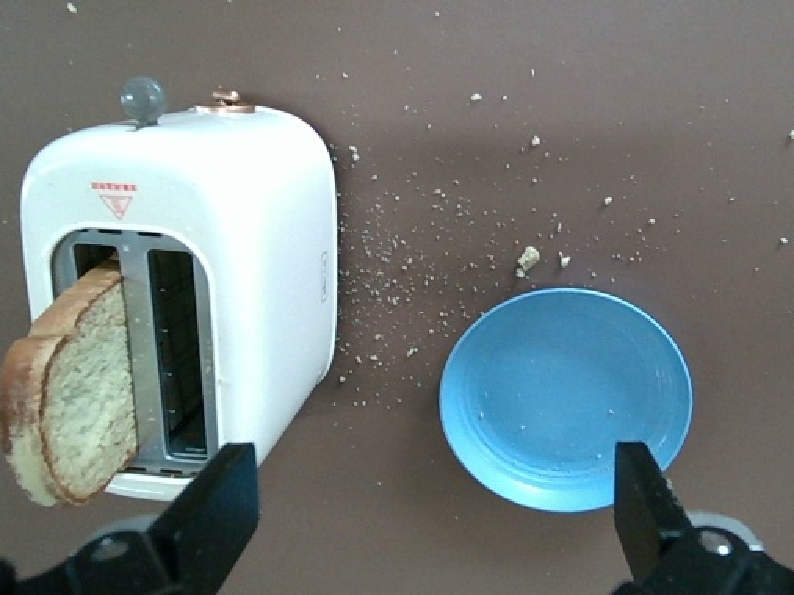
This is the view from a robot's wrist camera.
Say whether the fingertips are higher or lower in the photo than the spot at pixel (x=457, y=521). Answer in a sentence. In the photo, the fingertips appear higher than the spot at pixel (x=457, y=521).
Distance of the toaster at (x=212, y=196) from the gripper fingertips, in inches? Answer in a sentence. The toaster at (x=212, y=196) is located 8.1 inches from the end effector's fingertips.
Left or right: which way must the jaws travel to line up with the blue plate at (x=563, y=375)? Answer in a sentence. Measured against the claw, the blue plate at (x=563, y=375) lies right.
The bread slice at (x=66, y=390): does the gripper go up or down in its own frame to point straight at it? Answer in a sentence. In the tool frame, pointing straight at the bread slice at (x=66, y=390) requires the gripper to move down.
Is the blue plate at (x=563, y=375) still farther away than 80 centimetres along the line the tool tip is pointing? no
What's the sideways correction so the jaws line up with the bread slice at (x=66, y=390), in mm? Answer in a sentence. With respect to the gripper tips, the lateral displacement of the bread slice at (x=66, y=390) is 186 millimetres left.
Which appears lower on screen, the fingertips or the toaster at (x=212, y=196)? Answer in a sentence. In the photo, the fingertips appear lower than the toaster at (x=212, y=196).
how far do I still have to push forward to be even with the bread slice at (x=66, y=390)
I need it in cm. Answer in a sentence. Measured along the approach axis, the fingertips are short of the bread slice at (x=66, y=390) by 12.1 centimetres.
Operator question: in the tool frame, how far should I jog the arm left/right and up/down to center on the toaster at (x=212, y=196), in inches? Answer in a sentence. The alignment correction needed for the toaster at (x=212, y=196) in gripper coordinates is 4.9 inches left and 2.5 inches up.
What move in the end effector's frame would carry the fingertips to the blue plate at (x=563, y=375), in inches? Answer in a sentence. The hand-frame displacement from the fingertips to the blue plate at (x=563, y=375) is 3.1 inches right, 3.4 inches down and 12.6 inches forward.
